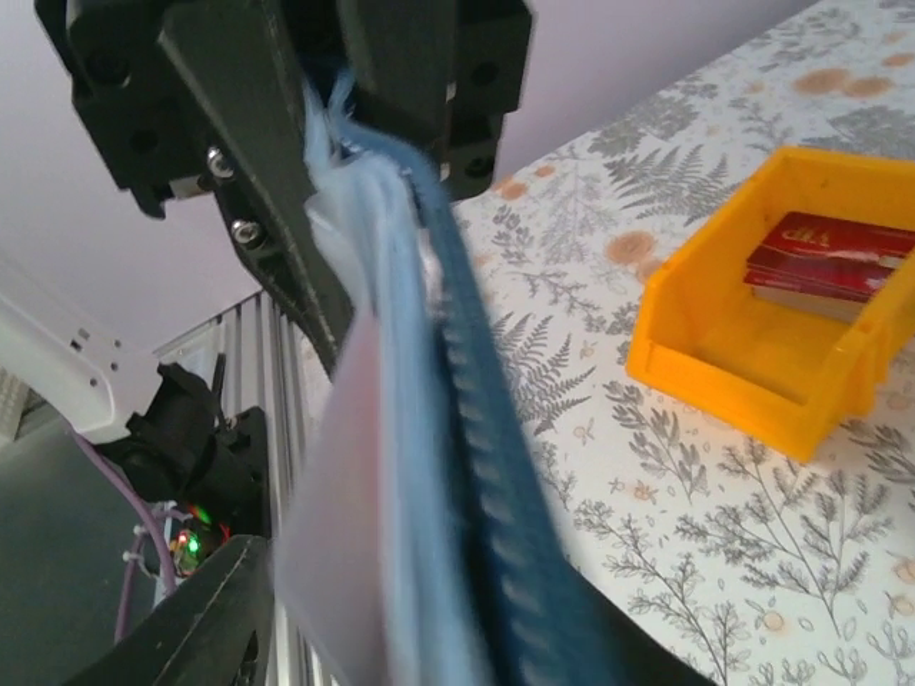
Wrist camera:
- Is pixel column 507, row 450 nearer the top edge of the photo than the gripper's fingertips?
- yes
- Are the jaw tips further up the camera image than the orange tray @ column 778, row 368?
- no
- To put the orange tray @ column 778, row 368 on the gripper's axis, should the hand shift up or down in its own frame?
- down
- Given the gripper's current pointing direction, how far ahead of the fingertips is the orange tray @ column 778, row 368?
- 28.5 cm
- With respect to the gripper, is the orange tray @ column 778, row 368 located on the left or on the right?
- right
